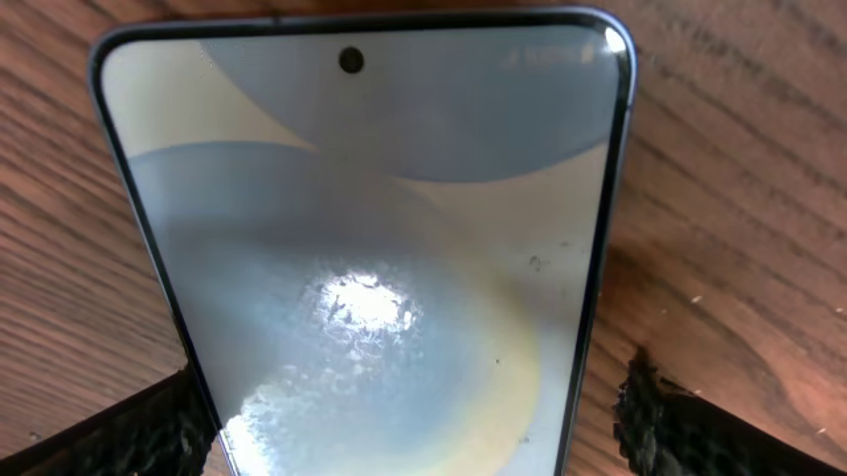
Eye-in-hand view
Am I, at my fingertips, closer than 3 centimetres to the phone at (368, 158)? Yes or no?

No

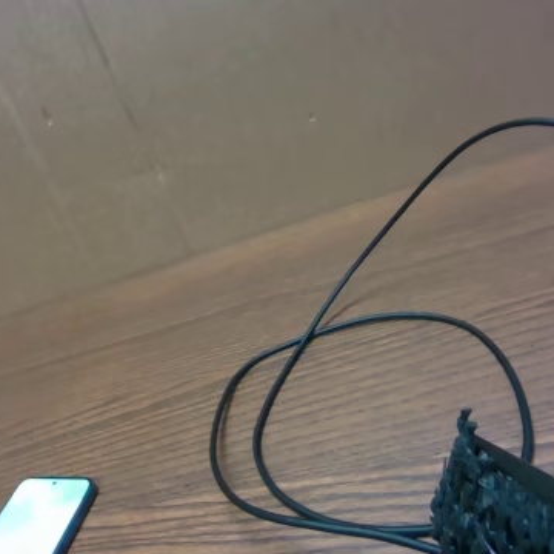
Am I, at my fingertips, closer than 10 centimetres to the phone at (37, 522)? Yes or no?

No

